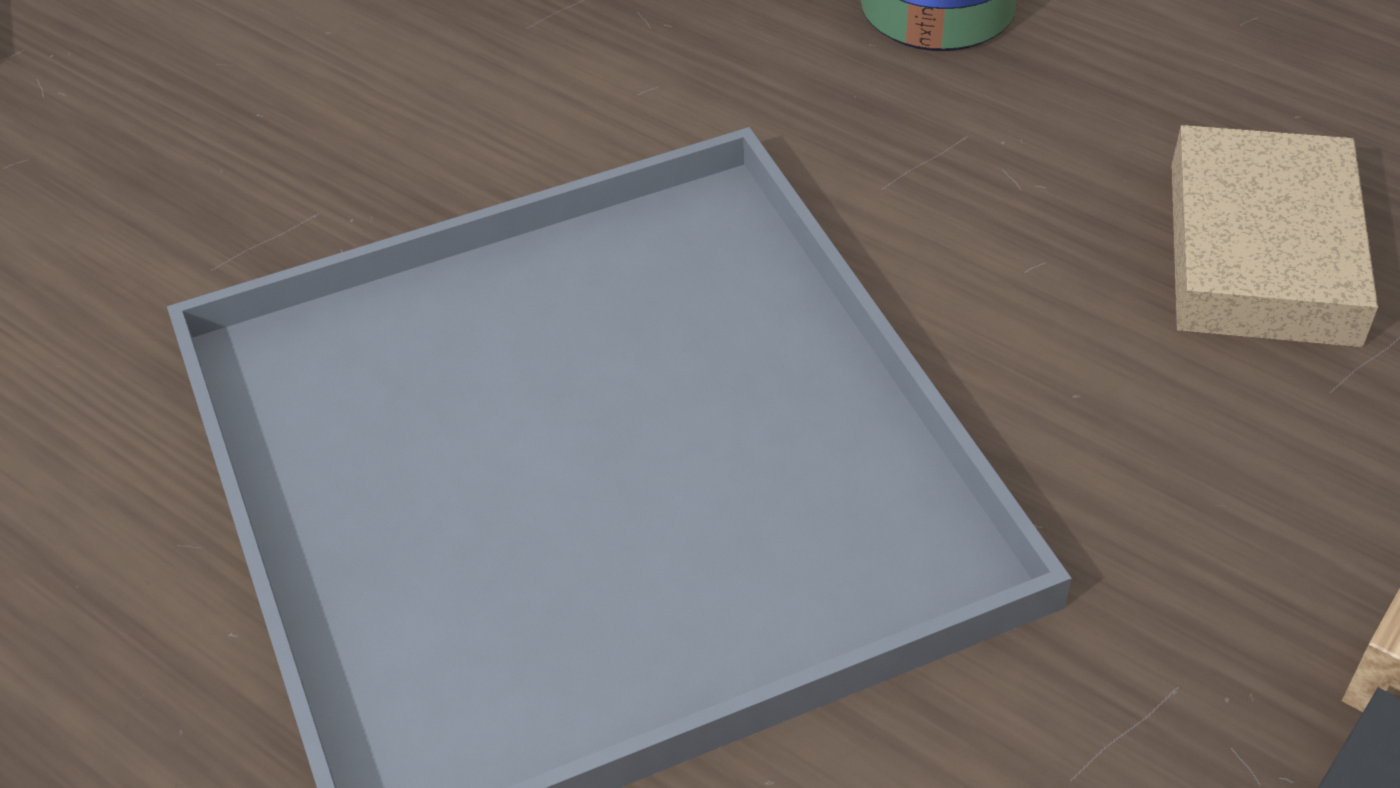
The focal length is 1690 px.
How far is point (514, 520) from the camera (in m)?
0.702
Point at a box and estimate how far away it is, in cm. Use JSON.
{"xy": [1271, 237], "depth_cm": 76.3}
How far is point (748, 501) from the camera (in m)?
0.704
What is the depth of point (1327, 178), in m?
0.788
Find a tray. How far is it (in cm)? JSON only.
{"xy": [595, 482], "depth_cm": 71.4}
